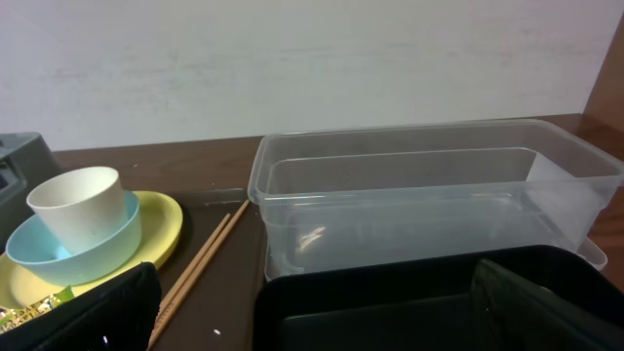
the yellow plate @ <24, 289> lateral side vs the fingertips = left
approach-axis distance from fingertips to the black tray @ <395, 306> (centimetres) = 12
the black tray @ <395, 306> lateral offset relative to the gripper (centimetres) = 7 right
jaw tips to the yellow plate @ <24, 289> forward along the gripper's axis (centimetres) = 16
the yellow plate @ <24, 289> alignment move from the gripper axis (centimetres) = 28 left; 16 down
